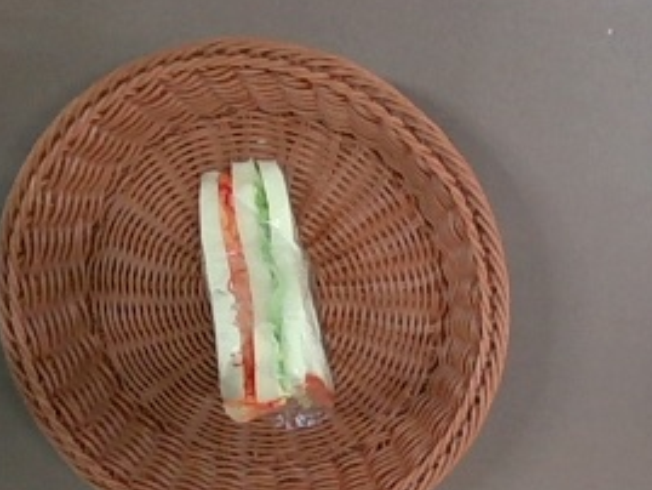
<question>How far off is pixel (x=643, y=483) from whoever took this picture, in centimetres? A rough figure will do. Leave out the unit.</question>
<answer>57</answer>
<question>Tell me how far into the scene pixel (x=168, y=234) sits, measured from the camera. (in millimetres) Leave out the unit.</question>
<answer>588</answer>
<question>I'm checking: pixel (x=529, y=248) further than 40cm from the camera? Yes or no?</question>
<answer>Yes</answer>
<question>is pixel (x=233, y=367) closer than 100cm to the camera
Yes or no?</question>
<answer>Yes</answer>
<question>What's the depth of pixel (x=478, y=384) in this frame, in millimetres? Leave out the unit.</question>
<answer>527</answer>
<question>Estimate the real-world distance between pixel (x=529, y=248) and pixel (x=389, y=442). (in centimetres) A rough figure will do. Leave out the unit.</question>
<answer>15</answer>
